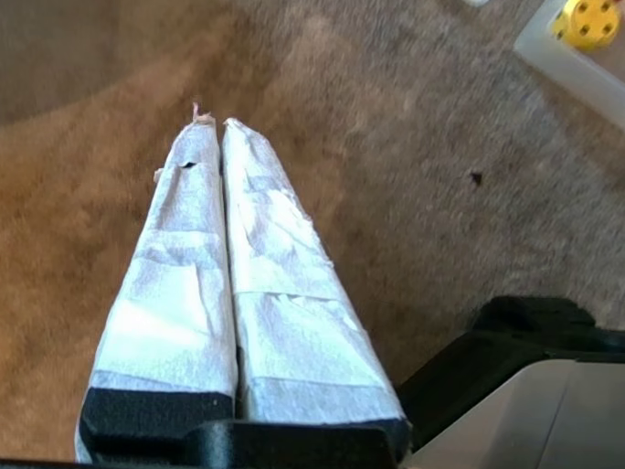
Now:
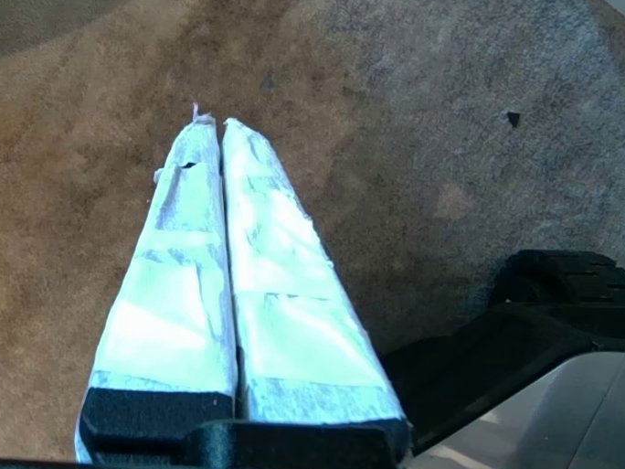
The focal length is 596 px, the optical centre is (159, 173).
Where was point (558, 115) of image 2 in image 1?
[516, 175]
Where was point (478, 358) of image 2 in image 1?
[450, 376]
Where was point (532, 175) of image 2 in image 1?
[498, 230]
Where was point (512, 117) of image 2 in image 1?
[475, 177]
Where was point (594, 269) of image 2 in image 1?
[558, 308]
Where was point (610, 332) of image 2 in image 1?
[564, 345]
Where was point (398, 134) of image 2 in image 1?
[374, 192]
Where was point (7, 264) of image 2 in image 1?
[13, 315]
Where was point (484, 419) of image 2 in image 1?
[456, 425]
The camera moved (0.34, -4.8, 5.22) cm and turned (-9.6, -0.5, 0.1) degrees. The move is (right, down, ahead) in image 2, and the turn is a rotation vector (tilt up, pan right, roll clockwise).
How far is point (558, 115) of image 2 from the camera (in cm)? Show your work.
Match in image 1: (516, 175)
Lens distortion: small
Without the rotation = (516, 175) rotated by (9.6, 0.5, -0.1) degrees = (528, 73)
Parallax in y = 73 - 115 = -42 px
Pixels from centre = 73 - 173 = -100 px
Depth = (focal length * move down - pixels from centre * move ahead) / parallax = (596 * (-4.8) - (-100) * 5.22) / (-42) = (-2860.8 - (-522)) / (-42) = -2338.8 / (-42) = 55.7 cm
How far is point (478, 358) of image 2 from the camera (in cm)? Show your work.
Match in image 1: (450, 376)
Lens distortion: small
Without the rotation = (450, 376) rotated by (9.6, 0.5, -0.1) degrees = (445, 270)
Parallax in y = 270 - 358 = -88 px
Pixels from centre = 270 - 173 = 97 px
Depth = (focal length * move down - pixels from centre * move ahead) / parallax = (596 * (-4.8) - 97 * 5.22) / (-88) = (-2860.8 - 506.34) / (-88) = -3367.14 / (-88) = 38.3 cm
